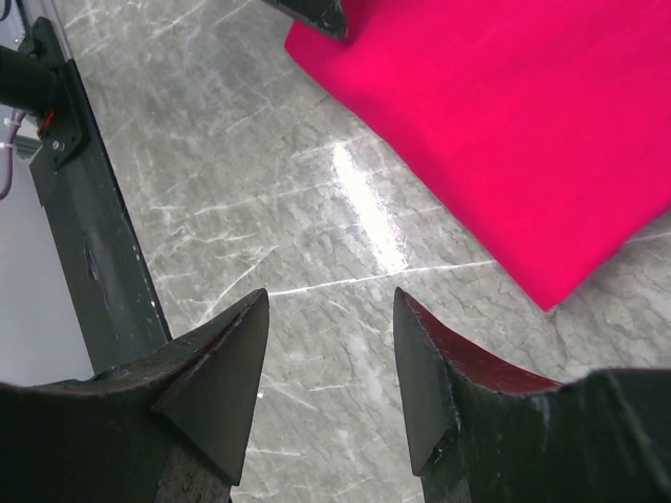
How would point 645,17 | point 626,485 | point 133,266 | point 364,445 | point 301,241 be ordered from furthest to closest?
point 133,266, point 301,241, point 364,445, point 645,17, point 626,485

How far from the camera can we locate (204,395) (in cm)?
8.2

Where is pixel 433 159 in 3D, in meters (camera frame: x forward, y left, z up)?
(0.261, -0.057, 0.057)

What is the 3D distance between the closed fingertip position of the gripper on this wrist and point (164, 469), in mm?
87

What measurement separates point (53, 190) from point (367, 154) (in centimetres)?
40.9

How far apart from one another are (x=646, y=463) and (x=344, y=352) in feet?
0.92

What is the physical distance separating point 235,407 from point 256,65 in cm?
32.3

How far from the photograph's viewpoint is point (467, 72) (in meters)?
0.25

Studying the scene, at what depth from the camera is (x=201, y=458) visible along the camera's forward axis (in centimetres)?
8.1

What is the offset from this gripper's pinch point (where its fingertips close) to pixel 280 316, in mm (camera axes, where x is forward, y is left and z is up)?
(182, 46, -36)

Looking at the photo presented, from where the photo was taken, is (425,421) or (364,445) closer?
(425,421)

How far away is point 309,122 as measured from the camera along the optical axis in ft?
1.07

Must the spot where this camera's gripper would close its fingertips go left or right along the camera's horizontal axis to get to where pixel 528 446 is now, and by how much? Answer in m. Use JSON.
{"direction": "right", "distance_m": 0.026}

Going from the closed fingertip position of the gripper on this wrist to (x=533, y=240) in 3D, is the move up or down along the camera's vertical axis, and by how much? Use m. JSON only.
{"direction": "up", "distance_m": 0.023}

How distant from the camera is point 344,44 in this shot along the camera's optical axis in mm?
286

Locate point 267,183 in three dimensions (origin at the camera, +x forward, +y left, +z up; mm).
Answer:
(343, 63, 54)

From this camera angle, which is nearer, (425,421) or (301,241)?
(425,421)

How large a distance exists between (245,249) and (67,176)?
0.931 feet

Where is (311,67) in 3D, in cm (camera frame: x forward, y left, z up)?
(30.6, 2.4, 13.6)

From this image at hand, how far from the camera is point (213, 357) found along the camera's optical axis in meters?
0.09

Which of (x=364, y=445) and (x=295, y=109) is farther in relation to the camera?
(x=295, y=109)

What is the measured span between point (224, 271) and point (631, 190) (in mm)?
298

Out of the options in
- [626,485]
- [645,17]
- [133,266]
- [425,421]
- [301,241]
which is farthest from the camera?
[133,266]

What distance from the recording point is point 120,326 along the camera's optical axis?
420 millimetres

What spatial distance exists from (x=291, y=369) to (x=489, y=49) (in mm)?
262

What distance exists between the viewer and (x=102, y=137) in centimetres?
45.8

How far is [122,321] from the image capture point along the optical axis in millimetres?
418
